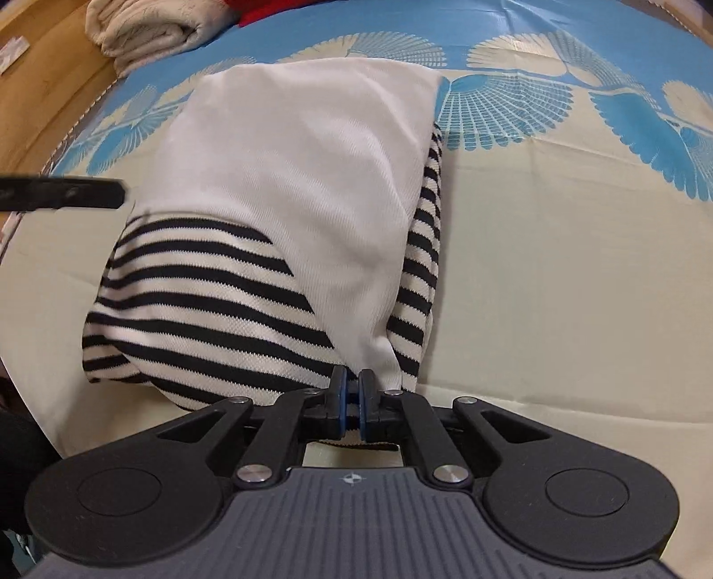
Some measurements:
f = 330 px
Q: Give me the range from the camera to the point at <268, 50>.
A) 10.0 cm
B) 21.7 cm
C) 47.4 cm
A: C
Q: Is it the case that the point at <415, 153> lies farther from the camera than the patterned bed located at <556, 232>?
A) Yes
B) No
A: B
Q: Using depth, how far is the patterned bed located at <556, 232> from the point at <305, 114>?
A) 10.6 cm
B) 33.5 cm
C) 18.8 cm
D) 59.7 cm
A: C
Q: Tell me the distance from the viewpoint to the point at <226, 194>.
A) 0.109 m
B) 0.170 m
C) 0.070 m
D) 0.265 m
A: B
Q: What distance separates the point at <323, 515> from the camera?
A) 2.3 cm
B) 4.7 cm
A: B
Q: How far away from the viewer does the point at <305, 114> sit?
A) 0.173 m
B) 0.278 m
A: A
